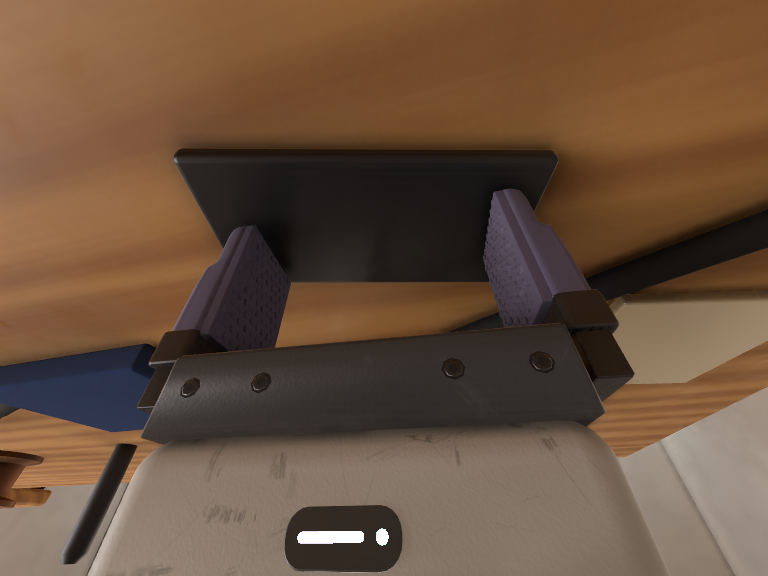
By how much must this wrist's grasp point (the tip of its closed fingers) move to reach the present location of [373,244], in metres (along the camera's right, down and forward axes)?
(-0.002, 0.000, 0.005)

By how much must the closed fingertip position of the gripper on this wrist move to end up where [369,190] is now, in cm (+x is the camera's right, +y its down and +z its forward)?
(-0.2, -1.8, -1.6)

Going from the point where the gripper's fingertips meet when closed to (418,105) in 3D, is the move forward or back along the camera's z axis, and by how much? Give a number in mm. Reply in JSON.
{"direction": "back", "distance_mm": 32}

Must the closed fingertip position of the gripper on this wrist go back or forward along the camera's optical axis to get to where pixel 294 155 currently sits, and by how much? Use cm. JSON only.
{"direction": "back", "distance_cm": 2.6}

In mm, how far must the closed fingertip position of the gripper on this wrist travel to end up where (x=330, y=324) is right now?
91

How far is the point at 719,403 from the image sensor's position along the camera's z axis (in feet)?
1.115

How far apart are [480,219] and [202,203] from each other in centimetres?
11.4

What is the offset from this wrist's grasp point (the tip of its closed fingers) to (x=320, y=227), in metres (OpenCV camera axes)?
(-0.024, -0.007, -0.003)

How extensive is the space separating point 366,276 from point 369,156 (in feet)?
0.206

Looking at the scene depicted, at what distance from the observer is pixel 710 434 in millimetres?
2430

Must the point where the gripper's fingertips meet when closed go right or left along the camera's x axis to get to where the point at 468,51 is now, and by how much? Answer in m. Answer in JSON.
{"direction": "right", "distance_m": 0.028}

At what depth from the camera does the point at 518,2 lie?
79 millimetres

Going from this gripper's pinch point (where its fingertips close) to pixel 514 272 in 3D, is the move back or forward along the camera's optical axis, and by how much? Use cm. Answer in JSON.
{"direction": "back", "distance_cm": 3.4}

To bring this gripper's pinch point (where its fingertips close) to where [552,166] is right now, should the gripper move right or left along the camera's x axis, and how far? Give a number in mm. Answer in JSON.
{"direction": "right", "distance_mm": 64}

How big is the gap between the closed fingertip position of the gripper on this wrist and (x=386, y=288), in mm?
47

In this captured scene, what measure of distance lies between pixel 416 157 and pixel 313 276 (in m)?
0.078

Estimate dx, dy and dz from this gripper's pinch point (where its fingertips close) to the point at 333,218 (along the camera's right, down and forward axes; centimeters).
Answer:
(-1.8, -1.0, -0.6)

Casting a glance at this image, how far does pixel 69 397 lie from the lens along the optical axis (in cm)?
24.4

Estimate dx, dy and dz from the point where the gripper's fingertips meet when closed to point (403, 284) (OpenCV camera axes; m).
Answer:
(0.014, 0.018, 0.040)

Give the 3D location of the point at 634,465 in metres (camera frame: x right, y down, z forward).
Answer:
(2.556, 1.811, 2.994)
